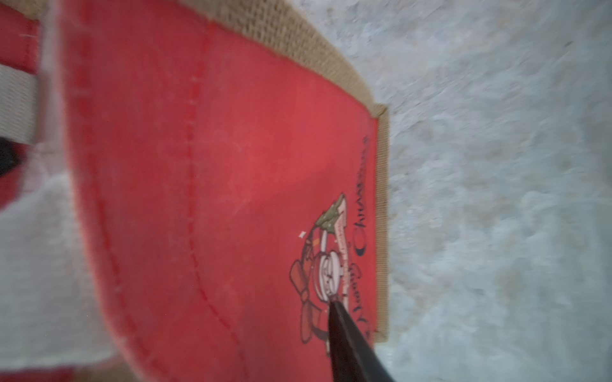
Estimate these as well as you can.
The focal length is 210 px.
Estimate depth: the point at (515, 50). Approx. 30.5 cm.
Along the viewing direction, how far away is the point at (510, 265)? Approx. 26.1 cm.
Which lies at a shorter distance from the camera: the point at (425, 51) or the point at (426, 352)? The point at (426, 352).
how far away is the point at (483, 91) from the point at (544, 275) Approx. 23.2 cm.
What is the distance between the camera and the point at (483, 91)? Approx. 30.2 cm.
